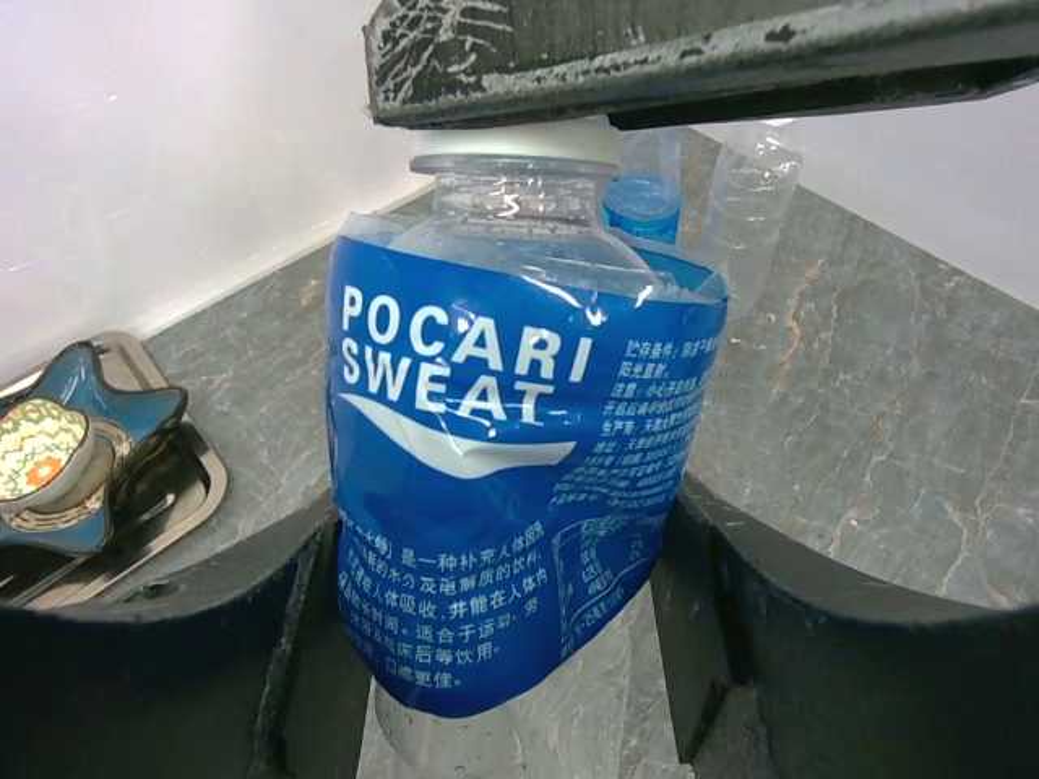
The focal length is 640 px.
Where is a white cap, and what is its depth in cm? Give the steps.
Pixel: (578, 138)
Edges: (416, 132), (620, 142)
Apparent size = √((620 − 416)² + (142 − 132)²) = 204 px
Physical size ≈ 2.9 cm
Distance = focal length × physical size / apparent size = 640 × 2.9 / 204 = 9.1 cm
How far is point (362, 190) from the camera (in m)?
0.714
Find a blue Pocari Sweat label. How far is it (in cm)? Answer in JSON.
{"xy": [513, 414], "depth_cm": 7.6}
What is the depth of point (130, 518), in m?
0.496
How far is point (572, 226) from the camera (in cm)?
9.0
